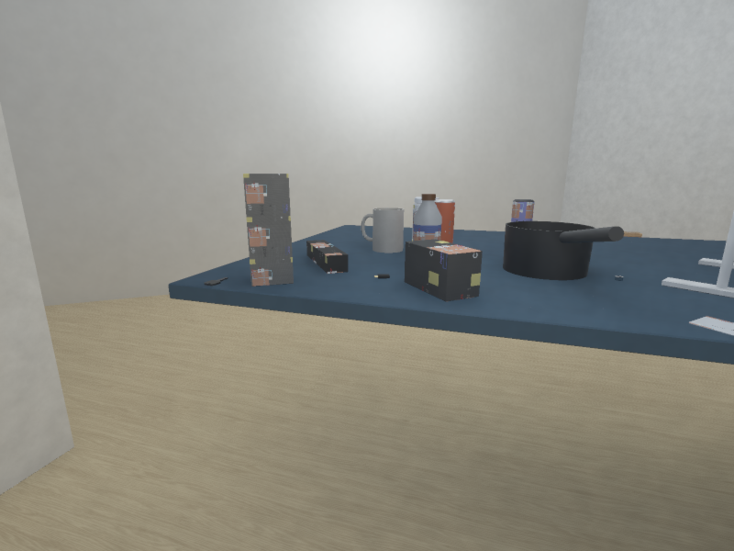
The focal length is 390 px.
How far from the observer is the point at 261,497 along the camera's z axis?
1112 millimetres

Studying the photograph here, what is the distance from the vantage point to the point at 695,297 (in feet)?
2.125

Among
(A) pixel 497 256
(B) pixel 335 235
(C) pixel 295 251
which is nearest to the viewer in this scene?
(A) pixel 497 256

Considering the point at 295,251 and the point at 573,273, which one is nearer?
the point at 573,273

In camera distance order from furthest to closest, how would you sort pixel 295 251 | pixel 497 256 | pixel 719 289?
pixel 295 251, pixel 497 256, pixel 719 289

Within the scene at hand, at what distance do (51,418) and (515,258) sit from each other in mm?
1451

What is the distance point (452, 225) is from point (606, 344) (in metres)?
0.539

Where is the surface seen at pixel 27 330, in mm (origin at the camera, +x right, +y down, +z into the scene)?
(-997, 161, 1149)

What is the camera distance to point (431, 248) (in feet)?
2.136

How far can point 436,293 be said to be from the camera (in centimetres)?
64.6

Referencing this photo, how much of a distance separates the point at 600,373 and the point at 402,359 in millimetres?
917

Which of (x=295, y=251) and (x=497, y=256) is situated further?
(x=295, y=251)

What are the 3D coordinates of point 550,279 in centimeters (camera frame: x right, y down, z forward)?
(35.5, 0.8, 75.7)

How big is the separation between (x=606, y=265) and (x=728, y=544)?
0.786m

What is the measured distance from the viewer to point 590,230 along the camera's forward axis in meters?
0.621

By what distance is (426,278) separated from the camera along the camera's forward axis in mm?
669

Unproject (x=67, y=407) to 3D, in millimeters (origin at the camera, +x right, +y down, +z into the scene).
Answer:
(-1180, 519, 1539)

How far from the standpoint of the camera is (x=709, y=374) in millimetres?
1805

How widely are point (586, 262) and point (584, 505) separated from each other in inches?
29.92

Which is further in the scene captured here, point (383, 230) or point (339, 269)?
point (383, 230)

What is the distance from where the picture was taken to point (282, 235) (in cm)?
70.1

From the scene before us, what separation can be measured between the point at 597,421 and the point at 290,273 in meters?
1.357

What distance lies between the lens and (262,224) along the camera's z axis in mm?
687
